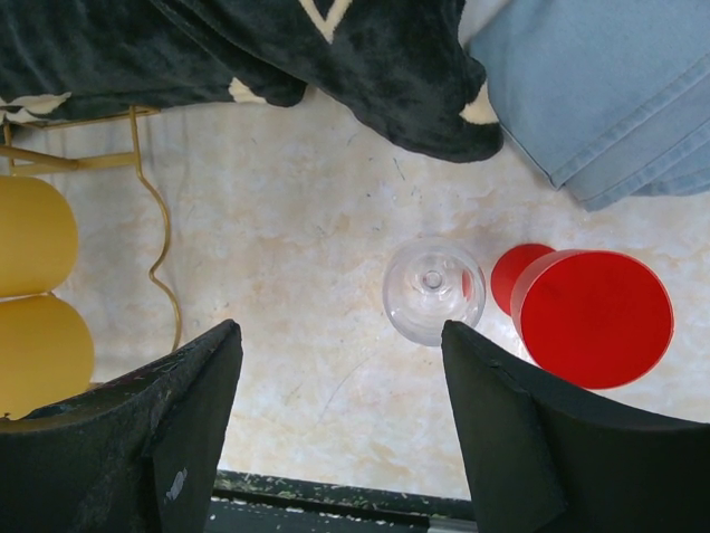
* **measured depth of the surface at (179, 85):** 39 centimeters.
* **the surface at (529, 430) compared to the surface at (630, 343), nearer:** The surface at (529, 430).
* **camera proximity the surface at (228, 396) vs the surface at (356, 146):** The surface at (228, 396).
* **depth at the surface at (458, 57):** 32 centimeters.
* **the surface at (669, 81) depth (from camera):** 35 centimeters.
